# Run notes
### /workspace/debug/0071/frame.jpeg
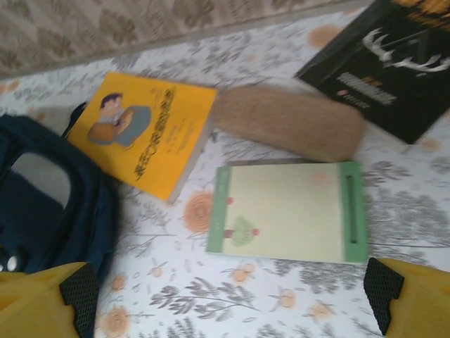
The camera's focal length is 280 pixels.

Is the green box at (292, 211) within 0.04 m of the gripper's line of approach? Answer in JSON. {"estimate": false}
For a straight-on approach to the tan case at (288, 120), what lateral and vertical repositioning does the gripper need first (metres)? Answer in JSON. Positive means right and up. {"right_m": 0.061, "up_m": 0.000}
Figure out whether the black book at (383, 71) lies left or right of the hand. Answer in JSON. {"estimate": "right"}
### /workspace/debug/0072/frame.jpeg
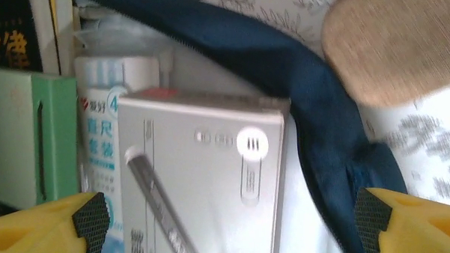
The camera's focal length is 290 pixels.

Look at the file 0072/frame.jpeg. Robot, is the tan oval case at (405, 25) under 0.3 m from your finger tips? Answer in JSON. {"estimate": true}
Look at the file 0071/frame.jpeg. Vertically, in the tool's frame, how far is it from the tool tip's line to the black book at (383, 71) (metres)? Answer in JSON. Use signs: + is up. {"up_m": 0.044}
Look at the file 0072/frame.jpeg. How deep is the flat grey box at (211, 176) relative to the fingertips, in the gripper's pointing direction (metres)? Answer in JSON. {"estimate_m": 0.038}
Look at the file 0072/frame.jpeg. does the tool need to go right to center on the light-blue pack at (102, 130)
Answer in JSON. {"estimate": false}
